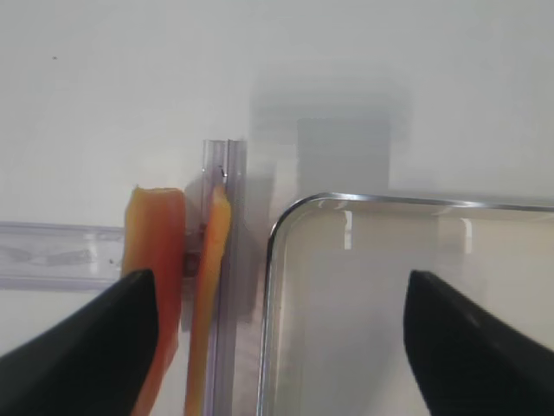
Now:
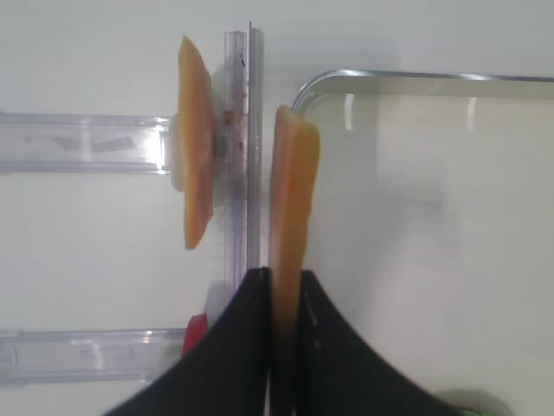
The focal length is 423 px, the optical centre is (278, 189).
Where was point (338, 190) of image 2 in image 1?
[326, 315]
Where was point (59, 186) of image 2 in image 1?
[6, 302]
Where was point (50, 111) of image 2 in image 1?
[3, 219]
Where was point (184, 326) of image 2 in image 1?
out of view
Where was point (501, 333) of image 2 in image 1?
out of view
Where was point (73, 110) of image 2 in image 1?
[28, 219]
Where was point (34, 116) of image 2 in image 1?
out of view
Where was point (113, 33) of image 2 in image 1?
[80, 137]
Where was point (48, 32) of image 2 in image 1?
[7, 134]
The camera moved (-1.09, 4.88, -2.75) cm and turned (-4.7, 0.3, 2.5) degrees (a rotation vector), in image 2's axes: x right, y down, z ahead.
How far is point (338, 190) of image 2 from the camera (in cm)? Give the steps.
Same point in image 1: (326, 315)
Lens distortion: small
With the camera's turn undone = (326, 315) rotated by (4.7, -0.3, -2.5) degrees = (327, 276)
Disparity in y = 276 - 190 = 86 px
Pixels from centre = 276 - 189 = 87 px
Depth = (focal length × move down - pixels from centre × move ahead) / disparity = (423 × 4.88 - 87 × (-2.75)) / 86 = (2064.24 - (-239.25)) / 86 = 2303.49 / 86 = 26.8 cm
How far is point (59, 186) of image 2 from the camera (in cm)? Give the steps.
Same point in image 1: (6, 302)
Lens distortion: small
With the camera's turn undone = (6, 302) rotated by (4.7, -0.3, -2.5) degrees = (13, 277)
Disparity in y = 277 - 186 = 91 px
Pixels from centre = 277 - 189 = 88 px
Depth = (focal length × move down - pixels from centre × move ahead) / disparity = (423 × 4.88 - 88 × (-2.75)) / 91 = (2064.24 - (-242)) / 91 = 2306.24 / 91 = 25.3 cm
